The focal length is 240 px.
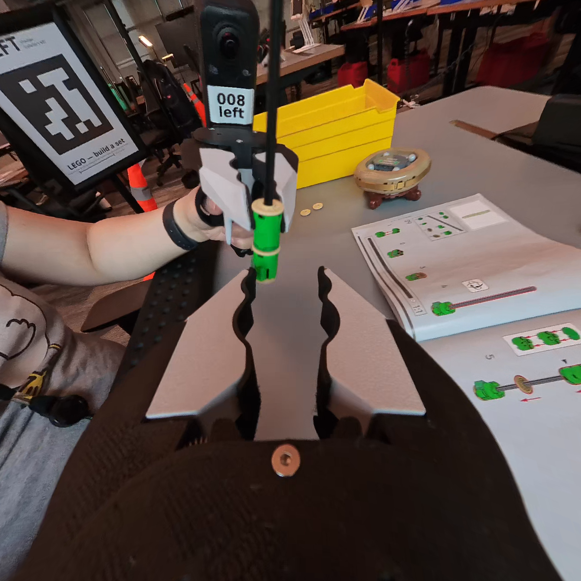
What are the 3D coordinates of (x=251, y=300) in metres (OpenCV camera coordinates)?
(-0.020, 0.005, 0.125)

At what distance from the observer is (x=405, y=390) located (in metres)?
0.07

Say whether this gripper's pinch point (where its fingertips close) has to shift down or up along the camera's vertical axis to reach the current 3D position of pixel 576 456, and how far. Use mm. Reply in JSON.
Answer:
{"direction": "down", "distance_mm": 114}

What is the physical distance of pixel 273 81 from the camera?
91 millimetres

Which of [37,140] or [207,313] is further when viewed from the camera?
[37,140]

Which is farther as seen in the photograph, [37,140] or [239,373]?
[37,140]

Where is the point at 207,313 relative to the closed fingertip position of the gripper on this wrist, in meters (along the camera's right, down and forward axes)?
(-0.031, 0.022, -0.056)

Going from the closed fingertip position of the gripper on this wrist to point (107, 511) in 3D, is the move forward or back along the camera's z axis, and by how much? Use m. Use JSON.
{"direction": "back", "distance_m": 0.110}

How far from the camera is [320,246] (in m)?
0.35

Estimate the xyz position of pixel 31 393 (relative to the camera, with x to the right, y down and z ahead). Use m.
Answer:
(-0.265, 0.105, 0.249)

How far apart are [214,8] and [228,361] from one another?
23.3 centimetres

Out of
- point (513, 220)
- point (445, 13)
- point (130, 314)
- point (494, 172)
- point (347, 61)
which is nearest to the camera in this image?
point (513, 220)

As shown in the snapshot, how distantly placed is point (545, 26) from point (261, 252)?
3.89 meters

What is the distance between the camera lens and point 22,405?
0.796 ft

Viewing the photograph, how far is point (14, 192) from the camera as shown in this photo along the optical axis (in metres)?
1.63

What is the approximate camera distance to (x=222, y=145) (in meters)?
0.20

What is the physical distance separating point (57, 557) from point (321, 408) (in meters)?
0.18

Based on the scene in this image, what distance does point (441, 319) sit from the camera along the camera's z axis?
21.4 cm

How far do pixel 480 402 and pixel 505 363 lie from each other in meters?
0.04

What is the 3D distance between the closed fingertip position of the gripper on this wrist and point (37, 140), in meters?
0.79

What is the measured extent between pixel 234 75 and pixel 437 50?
14.794 feet

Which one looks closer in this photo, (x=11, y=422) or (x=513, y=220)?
(x=11, y=422)

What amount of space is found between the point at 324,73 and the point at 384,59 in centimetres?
317.0

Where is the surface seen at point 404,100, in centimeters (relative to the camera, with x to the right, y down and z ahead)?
(127.6, -212.7, 272.2)

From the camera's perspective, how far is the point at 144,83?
8.404ft

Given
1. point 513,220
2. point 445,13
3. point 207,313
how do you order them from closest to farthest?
point 207,313
point 513,220
point 445,13

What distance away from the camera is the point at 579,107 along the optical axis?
0.32 meters
